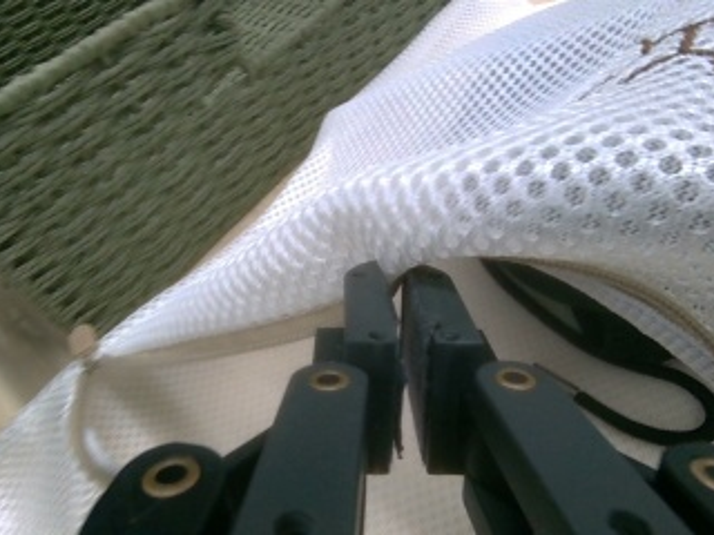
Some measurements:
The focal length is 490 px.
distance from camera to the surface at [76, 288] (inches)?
8.5 in
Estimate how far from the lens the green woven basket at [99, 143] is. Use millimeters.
200 mm
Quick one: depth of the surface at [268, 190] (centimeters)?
28.6 cm
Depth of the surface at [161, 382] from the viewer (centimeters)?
20.7 cm
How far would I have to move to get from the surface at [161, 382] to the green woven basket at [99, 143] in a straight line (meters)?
0.104 m
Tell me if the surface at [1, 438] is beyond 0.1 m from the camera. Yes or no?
Yes
